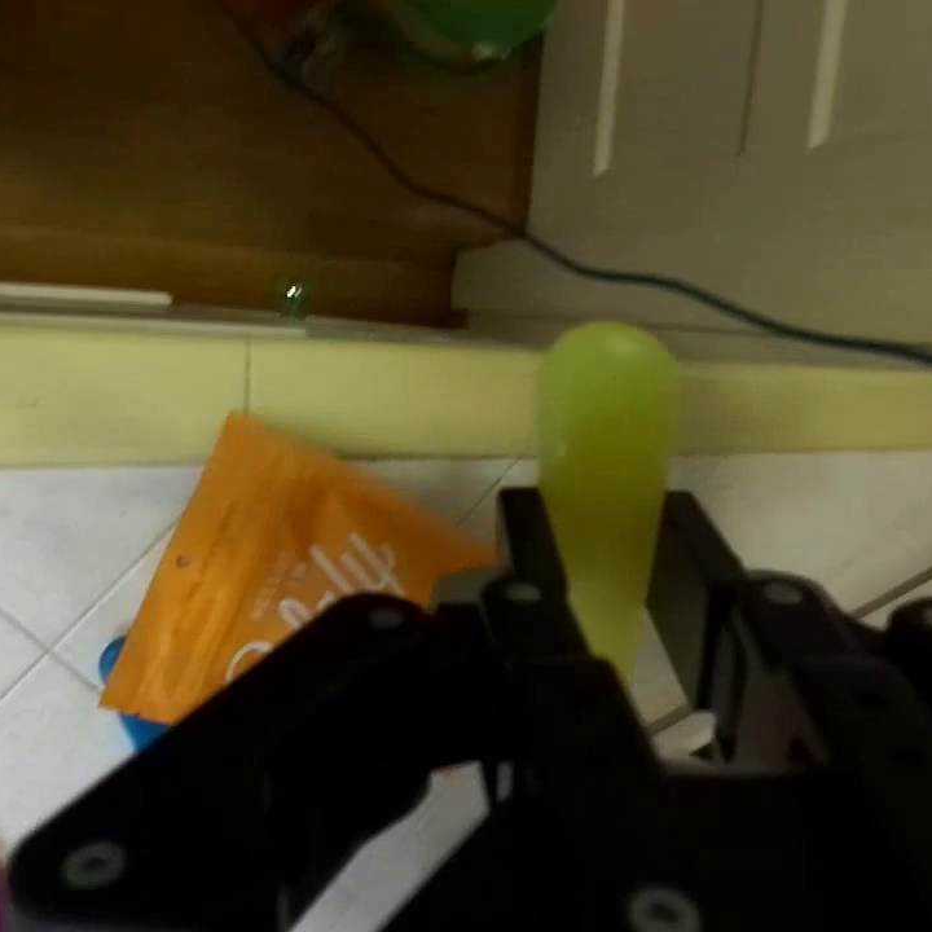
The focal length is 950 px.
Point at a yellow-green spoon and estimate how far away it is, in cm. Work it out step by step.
Pixel: (607, 392)
Edges: (540, 490), (662, 504)
Apparent span = √((662 - 540)² + (504 - 490)²) = 123 px
Real span ≈ 2.1 cm
Depth = focal length · real span / apparent span = 950 · 2.1 / 123 = 16.2 cm
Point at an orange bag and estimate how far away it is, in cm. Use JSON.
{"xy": [297, 535], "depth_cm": 41.9}
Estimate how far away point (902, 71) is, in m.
0.935
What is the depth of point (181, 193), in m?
1.179
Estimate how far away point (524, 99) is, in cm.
140.5
